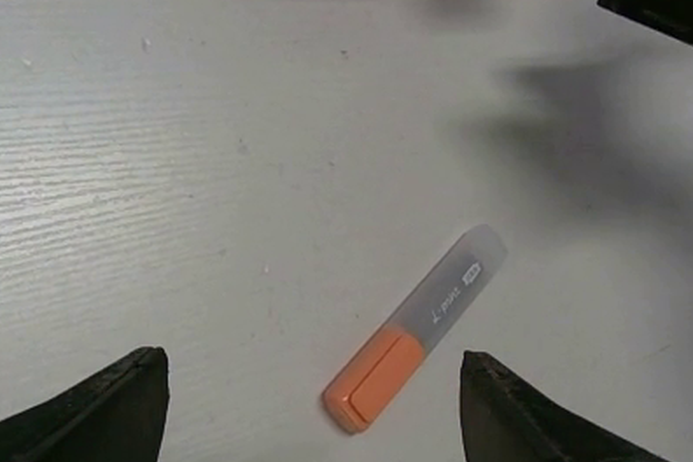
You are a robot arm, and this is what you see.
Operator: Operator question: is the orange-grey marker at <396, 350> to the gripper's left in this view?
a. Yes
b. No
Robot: b. No
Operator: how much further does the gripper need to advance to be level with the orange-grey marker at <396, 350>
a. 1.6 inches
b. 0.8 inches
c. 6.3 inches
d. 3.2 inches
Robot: d. 3.2 inches
